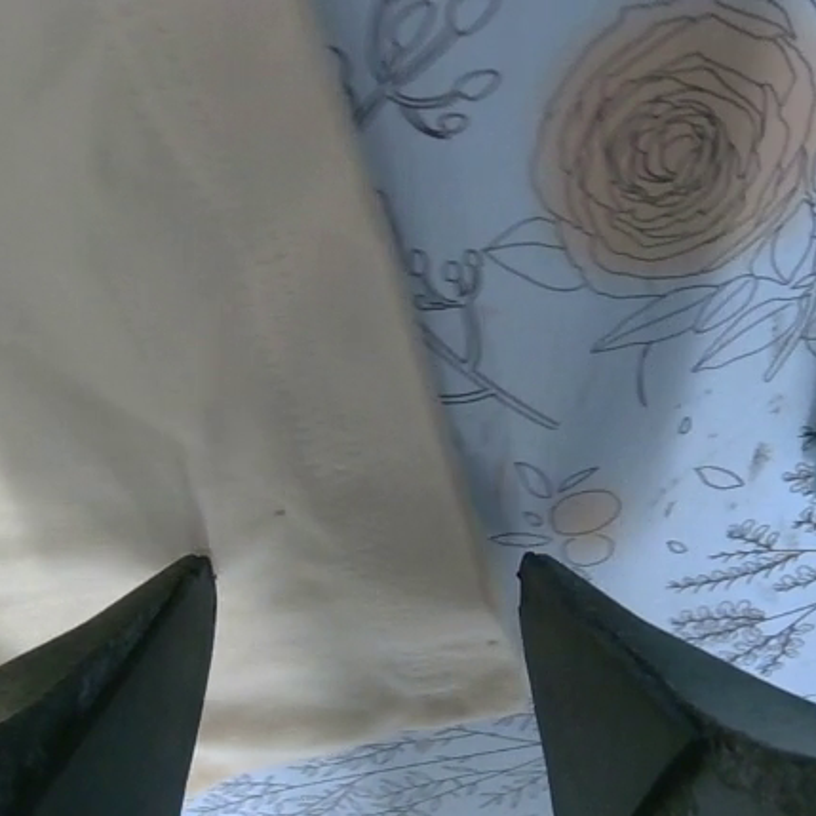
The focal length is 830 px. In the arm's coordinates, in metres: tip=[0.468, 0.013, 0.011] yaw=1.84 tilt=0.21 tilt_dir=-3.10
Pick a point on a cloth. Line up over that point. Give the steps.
Cloth: at (33, 366)
Going straight down, the gripper lands at: (364, 551)
Offset right in the image: about -0.048 m
Offset up in the image: about 0.043 m
Image right, in the arm's axes = (cos(yaw), sin(yaw)) = (cos(1.84), sin(1.84)) = (-0.266, 0.964)
Image up, in the arm's axes = (-sin(yaw), cos(yaw)) = (-0.964, -0.266)
Move = offset right * image right + offset up * image up = -0.048 * (-0.266, 0.964) + 0.043 * (-0.964, -0.266) = (-0.029, -0.058) m
Target = tip + move = (0.468, 0.013) + (-0.029, -0.058) = (0.439, -0.045) m
Distance to move = sqrt((-0.029)^2 + (-0.058)^2) = 0.065 m
Lined up already (within 0.02 m)? 0.065 >= 0.02, so no
